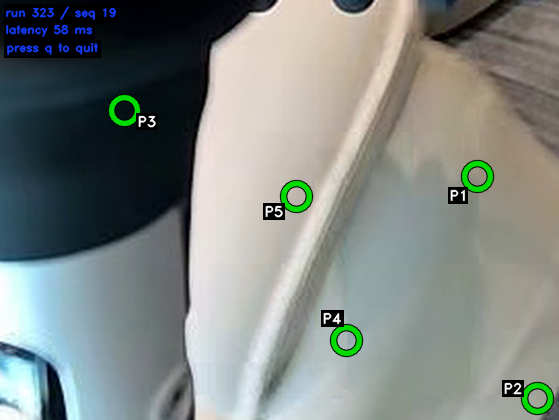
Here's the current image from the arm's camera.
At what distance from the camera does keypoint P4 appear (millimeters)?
359 millimetres.
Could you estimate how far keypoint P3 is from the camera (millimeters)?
77 millimetres.
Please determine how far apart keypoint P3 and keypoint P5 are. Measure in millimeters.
232 millimetres.
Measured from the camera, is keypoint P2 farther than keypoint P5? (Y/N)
Y.
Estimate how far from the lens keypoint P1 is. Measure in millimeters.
383 millimetres.
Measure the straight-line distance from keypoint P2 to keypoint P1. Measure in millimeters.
248 millimetres.
